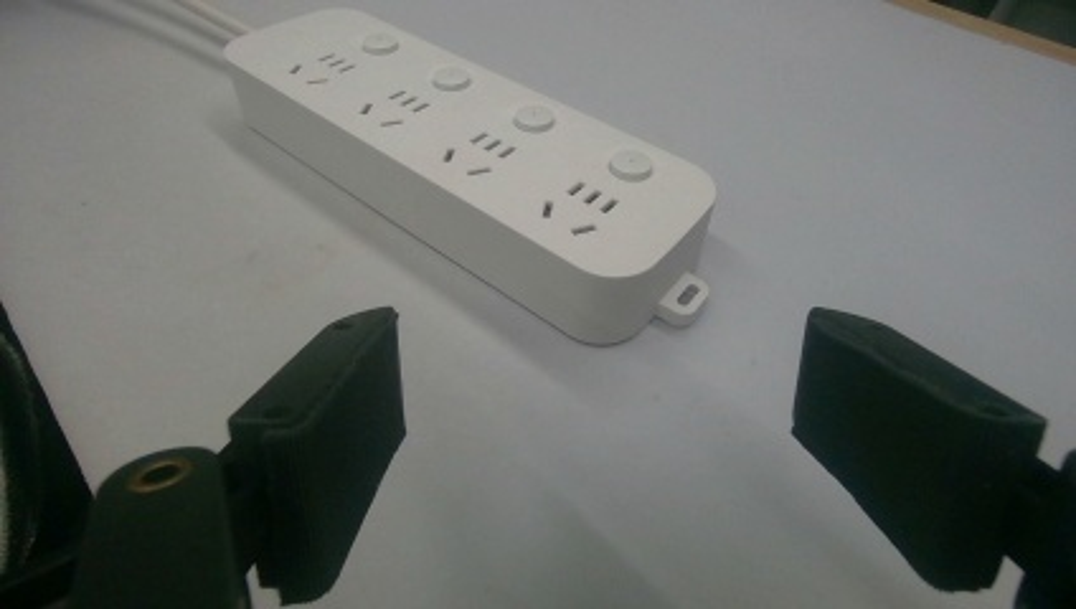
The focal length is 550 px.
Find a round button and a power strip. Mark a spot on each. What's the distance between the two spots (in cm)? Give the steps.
Round button: pixel (630, 166), depth ≈ 18.2 cm
Power strip: pixel (562, 209), depth ≈ 16.8 cm
Offset in the image plane ≈ 2.9 cm
Depth offset = 18.2 − 16.8 = 1.4 cm
Straight-line distance = √(offset in the image plane² + depth offset²) = √(2.9² + 1.4²) = 3.2 cm
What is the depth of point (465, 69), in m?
0.217
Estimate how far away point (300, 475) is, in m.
0.064
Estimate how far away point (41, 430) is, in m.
0.145
